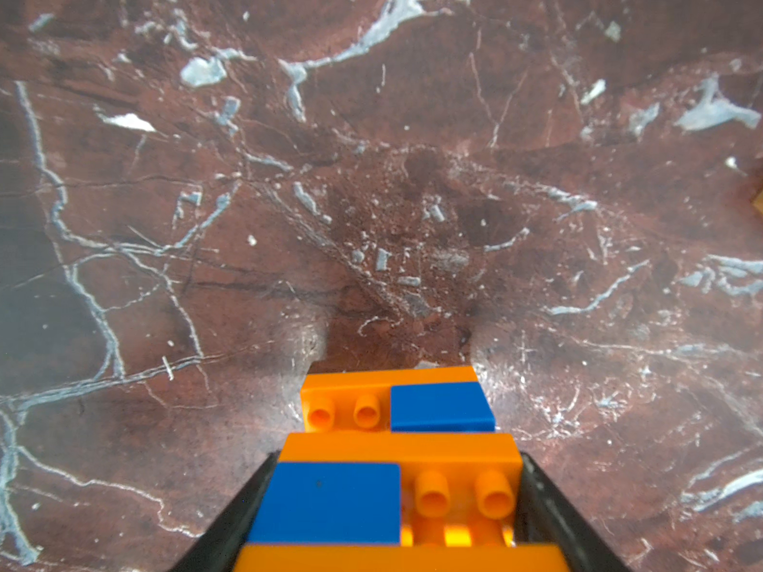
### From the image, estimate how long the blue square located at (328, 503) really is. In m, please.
0.032 m

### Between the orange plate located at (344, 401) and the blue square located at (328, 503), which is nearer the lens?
the blue square

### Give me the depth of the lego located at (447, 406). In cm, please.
10.6 cm

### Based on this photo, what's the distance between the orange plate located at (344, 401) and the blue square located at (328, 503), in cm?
4.0 cm

